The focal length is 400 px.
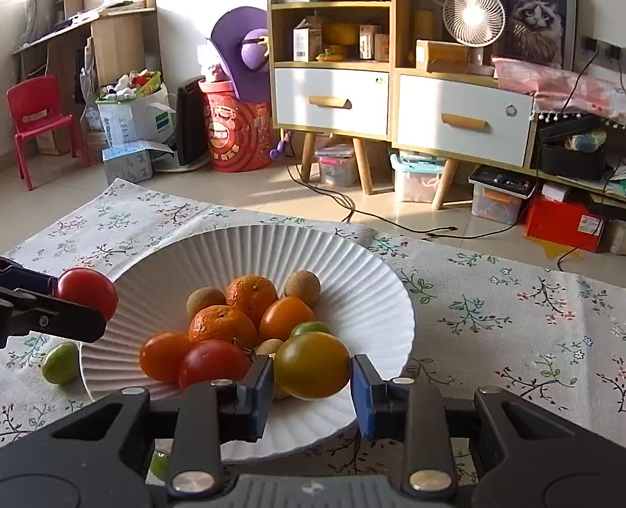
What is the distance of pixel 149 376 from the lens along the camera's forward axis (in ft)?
0.688

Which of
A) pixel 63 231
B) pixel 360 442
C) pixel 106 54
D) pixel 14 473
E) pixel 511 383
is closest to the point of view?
pixel 14 473

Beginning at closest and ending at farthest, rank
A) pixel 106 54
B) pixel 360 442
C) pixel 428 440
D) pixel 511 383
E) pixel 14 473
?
pixel 14 473, pixel 428 440, pixel 360 442, pixel 511 383, pixel 106 54

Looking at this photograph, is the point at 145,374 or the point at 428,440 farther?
the point at 145,374

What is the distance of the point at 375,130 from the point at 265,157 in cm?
48.7

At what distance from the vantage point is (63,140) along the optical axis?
1.846 metres

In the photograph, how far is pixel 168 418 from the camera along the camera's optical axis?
81mm

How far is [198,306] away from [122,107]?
4.761 ft

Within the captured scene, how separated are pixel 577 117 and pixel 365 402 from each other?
1.018m

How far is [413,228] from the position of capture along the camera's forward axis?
1060 millimetres

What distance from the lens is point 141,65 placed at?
5.348 ft

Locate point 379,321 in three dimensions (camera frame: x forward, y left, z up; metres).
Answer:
(0.242, -0.041, -0.041)

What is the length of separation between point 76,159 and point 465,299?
206.4 cm

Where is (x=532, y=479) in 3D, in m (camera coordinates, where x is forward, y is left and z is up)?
(0.050, -0.036, -0.036)

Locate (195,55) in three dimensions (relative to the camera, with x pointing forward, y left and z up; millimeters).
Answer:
(1534, 505, 863)

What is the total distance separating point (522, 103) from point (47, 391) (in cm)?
105.6

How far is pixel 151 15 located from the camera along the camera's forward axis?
1.511 metres

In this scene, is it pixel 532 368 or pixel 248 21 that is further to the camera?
pixel 248 21

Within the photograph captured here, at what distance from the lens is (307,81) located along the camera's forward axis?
109.6 cm

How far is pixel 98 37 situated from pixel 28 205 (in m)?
0.770

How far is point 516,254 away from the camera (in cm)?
94.5

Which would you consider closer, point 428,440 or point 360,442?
point 428,440

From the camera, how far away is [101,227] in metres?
0.426
